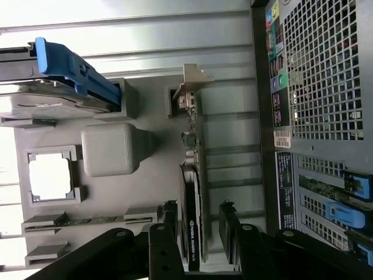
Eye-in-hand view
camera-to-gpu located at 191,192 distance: 192 mm
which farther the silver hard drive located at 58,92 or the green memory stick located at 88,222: the green memory stick
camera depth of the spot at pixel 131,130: 127 mm
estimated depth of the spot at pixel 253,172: 271 mm
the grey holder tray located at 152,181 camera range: 265 mm
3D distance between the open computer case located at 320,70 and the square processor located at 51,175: 272 mm
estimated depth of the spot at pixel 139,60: 268 mm
